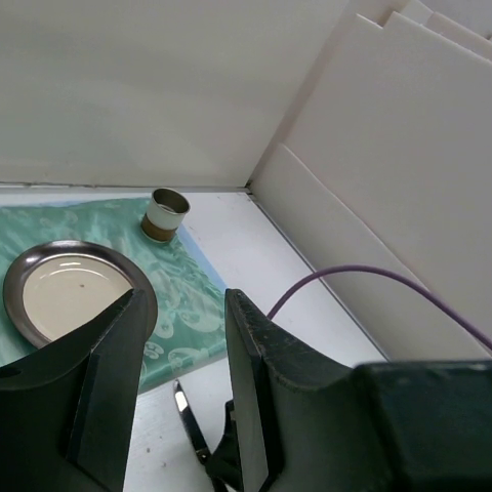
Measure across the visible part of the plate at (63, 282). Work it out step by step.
Real size: about 21.8 cm
Opposite edges: (3, 297), (151, 285)
Apparent size = sqrt((151 - 3)^2 + (297 - 285)^2) = 148 px
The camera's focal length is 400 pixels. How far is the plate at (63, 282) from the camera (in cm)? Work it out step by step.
Depth = focal length * real size / apparent size = 400 * 21.8 / 148 = 58.9 cm
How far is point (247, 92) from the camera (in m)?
0.886
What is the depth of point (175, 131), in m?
0.857
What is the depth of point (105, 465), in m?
0.087
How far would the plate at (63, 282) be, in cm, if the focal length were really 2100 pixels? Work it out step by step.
Depth = focal length * real size / apparent size = 2100 * 21.8 / 148 = 309.3 cm
